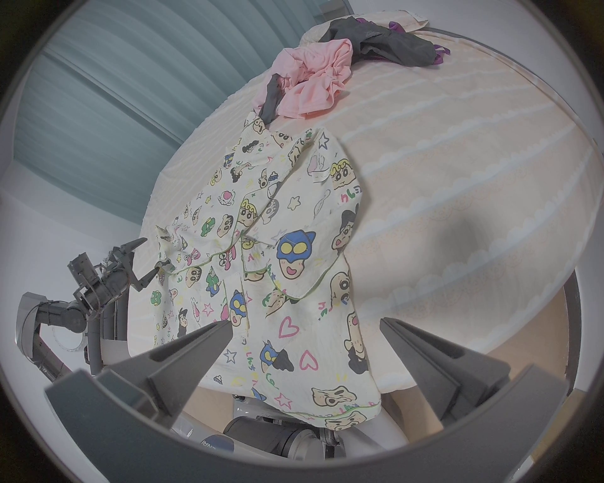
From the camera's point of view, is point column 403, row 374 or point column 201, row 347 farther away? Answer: Point column 403, row 374
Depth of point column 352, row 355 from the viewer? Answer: About 13.1 centimetres
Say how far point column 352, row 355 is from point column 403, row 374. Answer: About 5.5 centimetres
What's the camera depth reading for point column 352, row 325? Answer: About 14.2 centimetres
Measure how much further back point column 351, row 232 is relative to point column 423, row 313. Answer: About 5.7 centimetres
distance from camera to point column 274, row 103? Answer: About 32.6 centimetres
